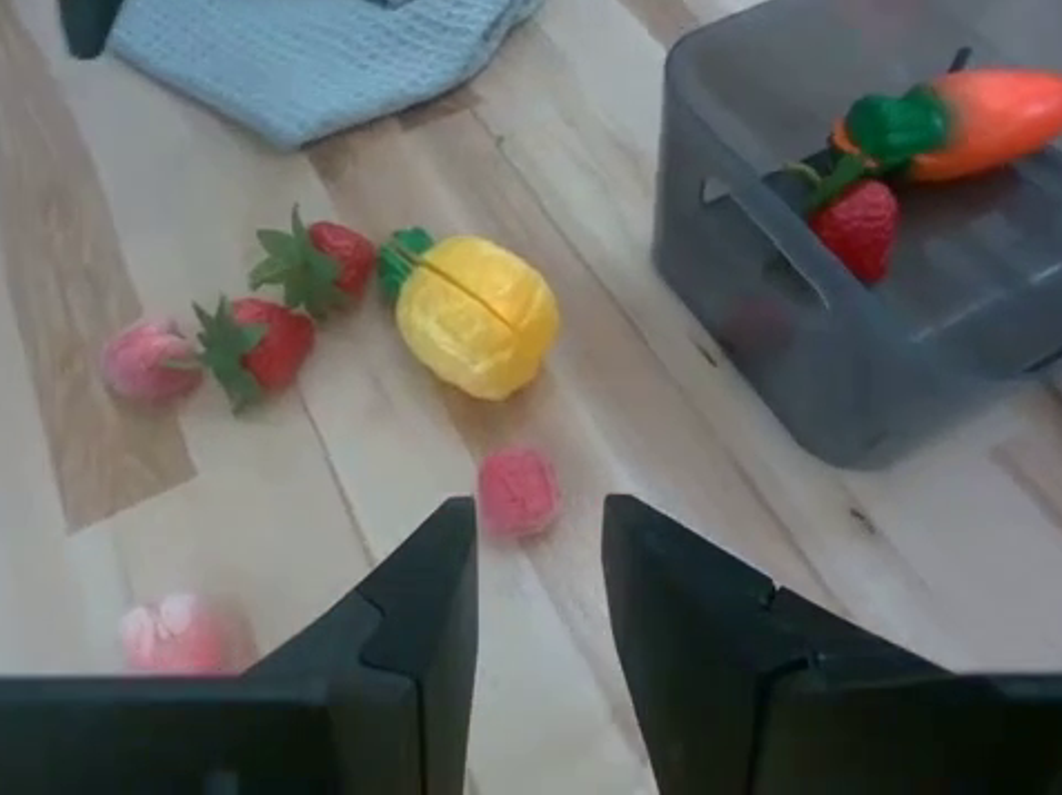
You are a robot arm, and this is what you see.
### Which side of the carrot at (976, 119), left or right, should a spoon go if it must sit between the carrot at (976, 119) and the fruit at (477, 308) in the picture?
Left

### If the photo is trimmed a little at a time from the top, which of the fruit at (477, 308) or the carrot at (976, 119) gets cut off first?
The carrot

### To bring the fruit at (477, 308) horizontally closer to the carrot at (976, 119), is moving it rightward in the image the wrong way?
No

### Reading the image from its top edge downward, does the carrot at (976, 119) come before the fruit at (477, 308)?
Yes

